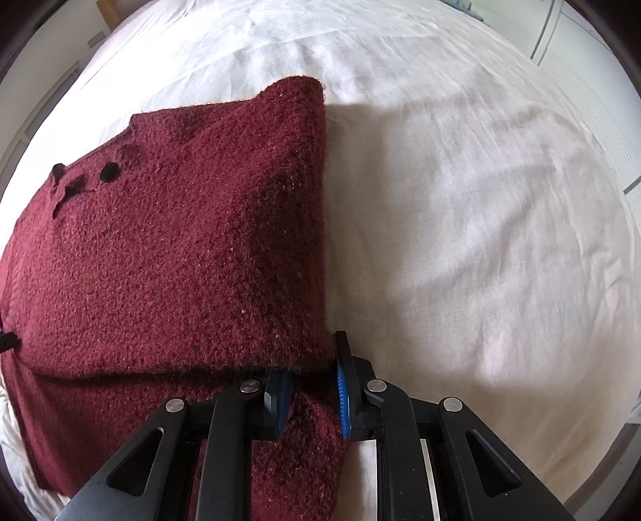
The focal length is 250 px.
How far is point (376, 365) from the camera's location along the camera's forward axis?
0.115 m

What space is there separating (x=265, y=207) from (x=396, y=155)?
0.312 feet

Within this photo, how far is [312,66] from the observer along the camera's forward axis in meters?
0.173

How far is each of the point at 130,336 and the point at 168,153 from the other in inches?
5.00

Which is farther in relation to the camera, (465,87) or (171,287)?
(465,87)

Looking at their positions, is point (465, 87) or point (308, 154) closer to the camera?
point (308, 154)

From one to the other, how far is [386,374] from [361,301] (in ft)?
0.129

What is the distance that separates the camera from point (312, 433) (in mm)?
98

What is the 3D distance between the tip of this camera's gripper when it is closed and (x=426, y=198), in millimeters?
105

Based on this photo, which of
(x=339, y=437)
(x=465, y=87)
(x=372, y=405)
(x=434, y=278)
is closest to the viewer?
(x=372, y=405)

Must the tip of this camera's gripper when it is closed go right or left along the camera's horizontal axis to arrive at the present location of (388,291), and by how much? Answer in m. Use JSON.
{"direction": "right", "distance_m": 0.037}

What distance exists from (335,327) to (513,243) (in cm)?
12.7

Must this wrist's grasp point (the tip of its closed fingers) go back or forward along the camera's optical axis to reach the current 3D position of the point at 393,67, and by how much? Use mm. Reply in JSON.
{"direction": "forward", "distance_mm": 37}

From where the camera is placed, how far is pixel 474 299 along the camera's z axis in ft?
0.386

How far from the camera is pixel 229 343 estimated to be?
3.59 inches

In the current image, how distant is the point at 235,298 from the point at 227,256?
1.8cm

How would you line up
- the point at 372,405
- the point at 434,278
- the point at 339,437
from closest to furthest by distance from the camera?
1. the point at 372,405
2. the point at 339,437
3. the point at 434,278

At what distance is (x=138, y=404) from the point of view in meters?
0.103

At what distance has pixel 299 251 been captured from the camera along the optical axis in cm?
10.3

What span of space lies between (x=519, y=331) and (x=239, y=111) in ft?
0.737

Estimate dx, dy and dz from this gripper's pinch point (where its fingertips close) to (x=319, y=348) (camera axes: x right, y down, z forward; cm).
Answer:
(0.1, -0.8, -3.7)

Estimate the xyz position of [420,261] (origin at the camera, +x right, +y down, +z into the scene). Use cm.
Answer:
(5.7, -0.7, 12.5)

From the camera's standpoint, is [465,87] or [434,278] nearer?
[434,278]

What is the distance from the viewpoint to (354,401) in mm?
71

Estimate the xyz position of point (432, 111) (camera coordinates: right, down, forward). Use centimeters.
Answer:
(9.3, -12.7, 14.7)

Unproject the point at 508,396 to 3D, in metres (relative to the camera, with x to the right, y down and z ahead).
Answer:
(0.117, 0.074, 0.100)

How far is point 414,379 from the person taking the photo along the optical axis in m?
0.111
